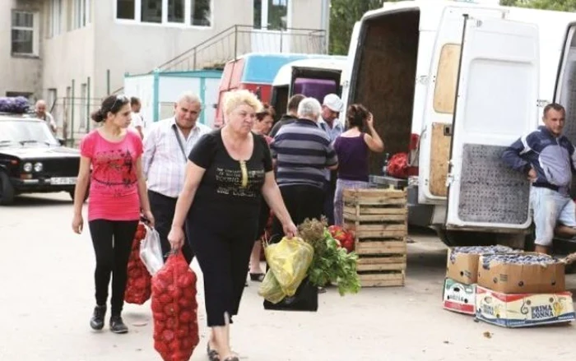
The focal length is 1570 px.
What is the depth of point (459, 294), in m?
13.716
